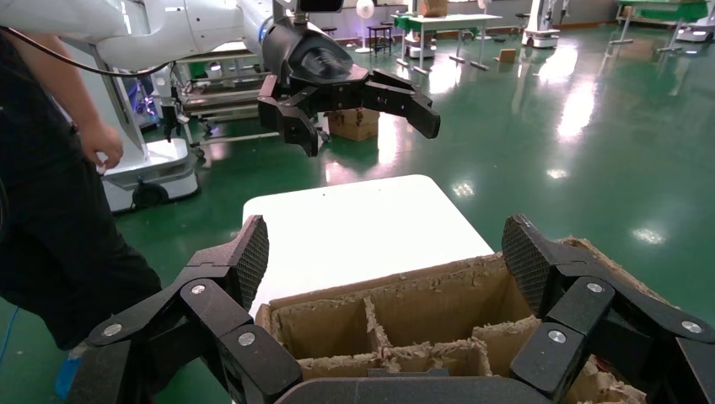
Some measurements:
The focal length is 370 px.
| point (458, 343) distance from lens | 338 millimetres |
